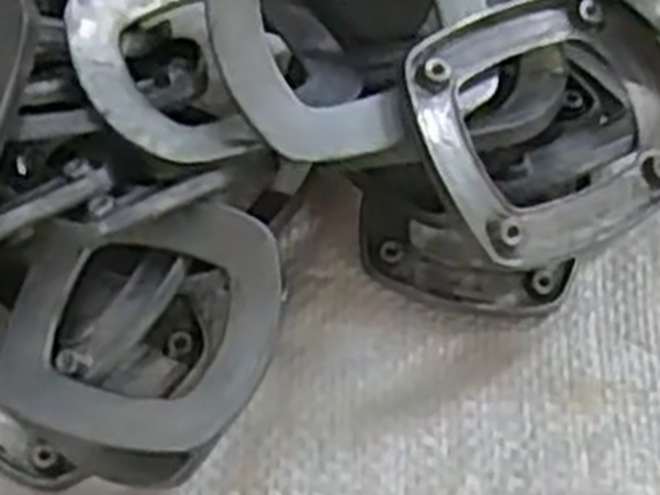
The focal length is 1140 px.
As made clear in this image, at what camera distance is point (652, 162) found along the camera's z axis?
0.252 m

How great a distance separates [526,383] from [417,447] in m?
0.032

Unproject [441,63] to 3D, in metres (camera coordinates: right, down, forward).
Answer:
(0.024, -0.039, 0.245)

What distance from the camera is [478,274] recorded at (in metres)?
0.285

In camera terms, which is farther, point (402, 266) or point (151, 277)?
point (402, 266)

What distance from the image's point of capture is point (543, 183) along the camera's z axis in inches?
9.97

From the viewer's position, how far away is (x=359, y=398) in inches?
10.76

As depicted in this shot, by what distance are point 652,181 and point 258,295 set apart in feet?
0.298

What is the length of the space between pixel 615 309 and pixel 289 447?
0.089 m

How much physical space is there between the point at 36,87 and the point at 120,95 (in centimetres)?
2.2

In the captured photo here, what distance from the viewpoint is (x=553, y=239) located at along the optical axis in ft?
0.800

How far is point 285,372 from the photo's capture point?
275mm

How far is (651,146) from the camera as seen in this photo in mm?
254

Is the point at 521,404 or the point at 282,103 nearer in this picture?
the point at 282,103

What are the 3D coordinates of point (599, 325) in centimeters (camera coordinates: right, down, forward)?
(6.7, 2.0, 28.3)

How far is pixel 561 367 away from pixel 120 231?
0.364 ft

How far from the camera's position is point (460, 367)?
0.278 metres

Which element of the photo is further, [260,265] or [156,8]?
[156,8]

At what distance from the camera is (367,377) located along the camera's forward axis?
276mm

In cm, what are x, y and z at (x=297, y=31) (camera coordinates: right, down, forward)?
(-0.8, -5.2, 27.9)

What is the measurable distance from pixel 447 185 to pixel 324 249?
0.192 feet
